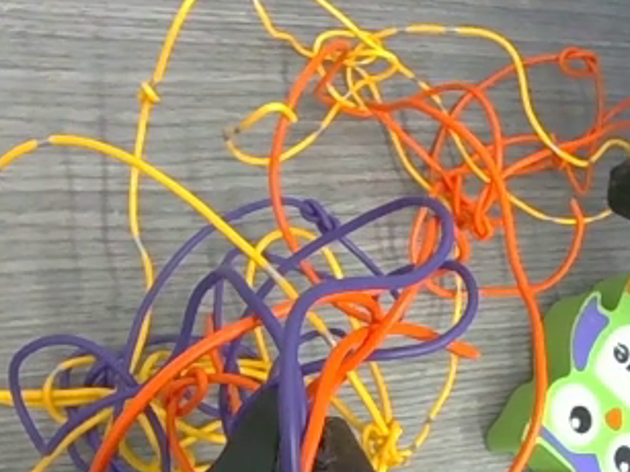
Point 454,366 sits 25.5 cm from the camera.
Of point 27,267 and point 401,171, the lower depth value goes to point 27,267.
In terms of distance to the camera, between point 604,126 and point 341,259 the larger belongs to point 604,126.
